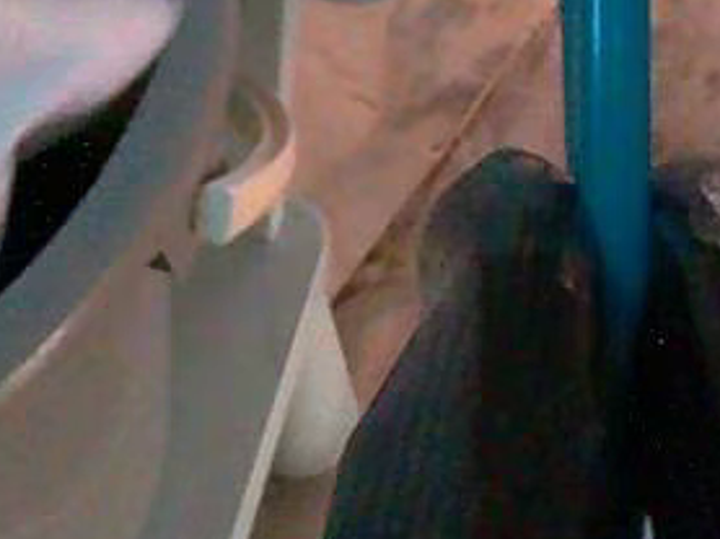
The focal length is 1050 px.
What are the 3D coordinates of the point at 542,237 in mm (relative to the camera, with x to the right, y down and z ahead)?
(13, -2, 75)

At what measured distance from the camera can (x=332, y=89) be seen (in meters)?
0.994

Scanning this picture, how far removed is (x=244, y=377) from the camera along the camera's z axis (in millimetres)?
532

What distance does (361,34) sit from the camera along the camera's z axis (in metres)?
1.028

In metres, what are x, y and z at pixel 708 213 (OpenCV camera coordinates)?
(0.027, -0.004, 0.078)

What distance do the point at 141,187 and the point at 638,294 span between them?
5.62 inches

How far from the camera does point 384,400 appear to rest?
0.227ft

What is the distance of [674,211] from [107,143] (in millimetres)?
171

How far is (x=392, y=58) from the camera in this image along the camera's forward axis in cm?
101.6

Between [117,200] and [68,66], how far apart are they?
0.037 m

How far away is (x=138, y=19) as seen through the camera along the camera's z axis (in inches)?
9.08

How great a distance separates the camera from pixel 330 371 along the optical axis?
70.8 centimetres

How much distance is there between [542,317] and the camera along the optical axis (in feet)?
0.223

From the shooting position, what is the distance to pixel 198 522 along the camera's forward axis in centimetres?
49.5

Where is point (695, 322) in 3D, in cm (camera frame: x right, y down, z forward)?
(2.3, 0.4, 6.9)
